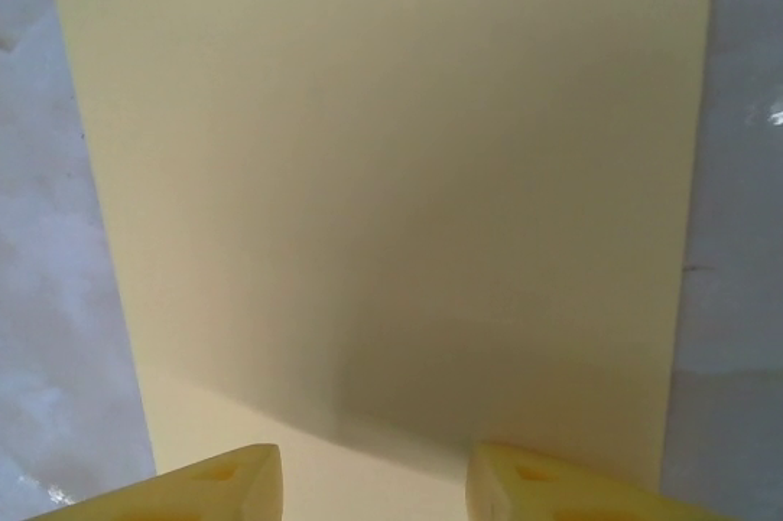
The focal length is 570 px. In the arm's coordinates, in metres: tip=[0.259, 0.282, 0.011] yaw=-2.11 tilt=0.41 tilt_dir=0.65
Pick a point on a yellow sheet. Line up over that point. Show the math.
Yellow sheet: at (392, 133)
Spot straight below the gripper: (386, 456)
Offset right in the image: about 0.000 m
Offset up in the image: about 0.054 m
Image right, in the arm's axes = (cos(yaw), sin(yaw)) = (cos(-2.11), sin(-2.11)) = (-0.513, -0.858)
Image up, in the arm's axes = (-sin(yaw), cos(yaw)) = (0.858, -0.513)
Move = offset right * image right + offset up * image up = 0.000 * (-0.513, -0.858) + 0.054 * (0.858, -0.513) = (0.046, -0.028) m
New position = tip + move = (0.259, 0.282) + (0.046, -0.028) = (0.305, 0.254) m
Distance to move = sqrt(0.046^2 + (-0.028)^2) = 0.054 m
Lined up before the move (within 0.02 m)? 0.054 >= 0.02, so no
